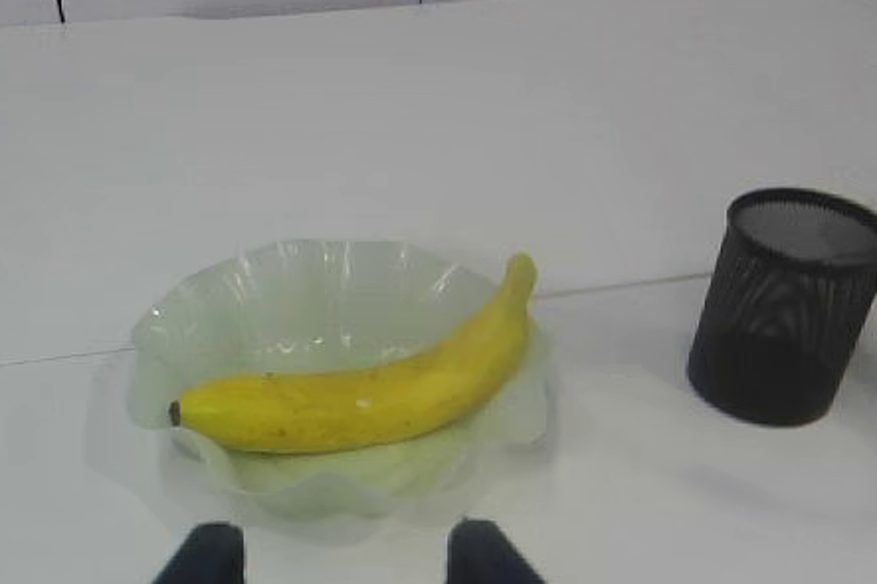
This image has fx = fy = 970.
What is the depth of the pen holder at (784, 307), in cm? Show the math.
Real span ≈ 13.0 cm
Edge pixels: (737, 419), (827, 194)
Span in pixels = √((827 - 737)² + (419 - 194)²) = 242 px
Depth = focal length · real span / span in pixels = 970 · 13.0 / 242 = 52.1 cm
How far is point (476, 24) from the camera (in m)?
1.034
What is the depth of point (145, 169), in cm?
77.1
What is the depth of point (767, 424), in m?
0.536
